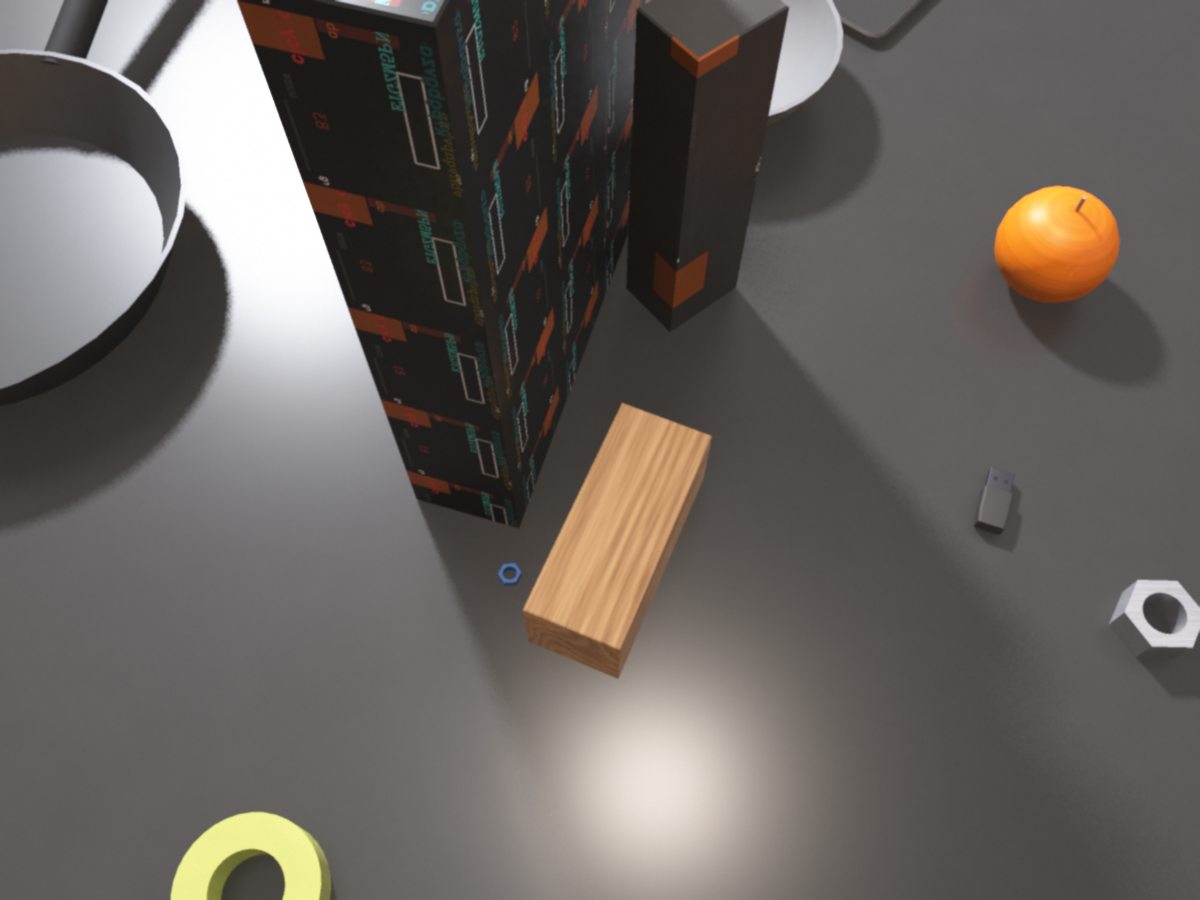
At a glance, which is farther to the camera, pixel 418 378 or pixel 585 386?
pixel 585 386

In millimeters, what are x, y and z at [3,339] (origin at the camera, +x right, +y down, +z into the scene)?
(-322, -60, 583)

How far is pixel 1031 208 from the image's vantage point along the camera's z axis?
22.26 inches

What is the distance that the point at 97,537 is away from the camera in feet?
1.754

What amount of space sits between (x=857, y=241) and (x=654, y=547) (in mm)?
246

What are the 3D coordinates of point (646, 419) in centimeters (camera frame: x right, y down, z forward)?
(2.2, -1.4, 51.2)

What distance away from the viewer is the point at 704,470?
0.537 m

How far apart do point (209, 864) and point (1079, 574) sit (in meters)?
0.418

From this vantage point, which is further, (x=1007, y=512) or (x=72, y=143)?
(x=72, y=143)

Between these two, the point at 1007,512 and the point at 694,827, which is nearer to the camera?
the point at 694,827

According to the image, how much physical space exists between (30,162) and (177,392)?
7.58 inches

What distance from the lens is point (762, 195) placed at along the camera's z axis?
0.634 m

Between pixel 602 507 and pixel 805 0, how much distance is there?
370 mm

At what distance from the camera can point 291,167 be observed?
644mm

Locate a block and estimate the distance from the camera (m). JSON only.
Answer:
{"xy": [617, 540], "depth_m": 0.484}

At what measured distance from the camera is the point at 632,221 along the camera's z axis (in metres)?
0.548

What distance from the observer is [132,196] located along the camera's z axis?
628 millimetres

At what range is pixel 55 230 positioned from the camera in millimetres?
617
